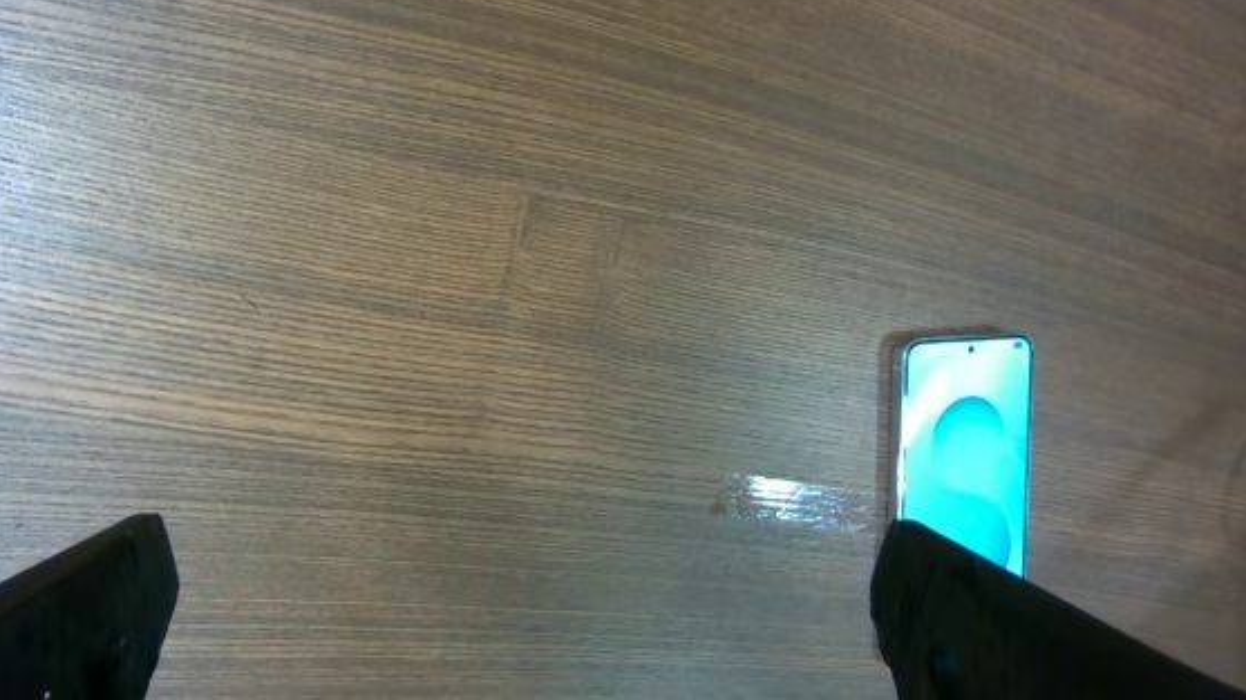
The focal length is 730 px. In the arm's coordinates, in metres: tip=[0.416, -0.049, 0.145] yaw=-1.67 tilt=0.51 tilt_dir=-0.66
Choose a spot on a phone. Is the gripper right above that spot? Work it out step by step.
Phone: at (965, 408)
Spot straight below the gripper: (401, 384)
Gap right in the picture: about 0.237 m
Gap up in the picture: about -0.018 m
Picture right, in the arm's axes = (cos(yaw), sin(yaw)) = (cos(-1.67), sin(-1.67)) = (-0.099, -0.995)
Picture up, in the arm's axes = (-sin(yaw), cos(yaw)) = (0.995, -0.099)
Move = gap right * picture right + gap up * picture up = 0.237 * (-0.099, -0.995) + (-0.018) * (0.995, -0.099) = (-0.041, -0.234) m
New position = tip + move = (0.416, -0.049) + (-0.041, -0.234) = (0.375, -0.283) m
Distance to move = sqrt((-0.041)^2 + (-0.234)^2) = 0.238 m
Lined up (within 0.02 m)? 0.238 >= 0.02, so no
